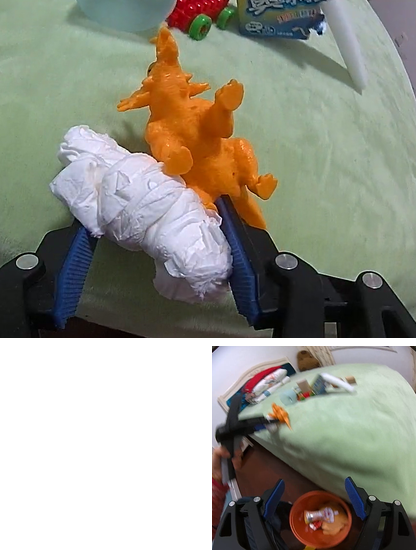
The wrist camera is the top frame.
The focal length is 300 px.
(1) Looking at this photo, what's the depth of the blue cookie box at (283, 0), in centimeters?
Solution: About 20.6 cm.
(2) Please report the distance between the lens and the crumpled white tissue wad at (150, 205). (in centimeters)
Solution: About 9.3 cm.
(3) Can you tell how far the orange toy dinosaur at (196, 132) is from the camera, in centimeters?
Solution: About 10.6 cm.
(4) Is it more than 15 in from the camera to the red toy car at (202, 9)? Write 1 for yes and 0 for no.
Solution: 0
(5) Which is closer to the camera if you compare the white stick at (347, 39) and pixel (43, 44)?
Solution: Pixel (43, 44).
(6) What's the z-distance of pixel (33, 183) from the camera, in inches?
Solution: About 4.7 in.
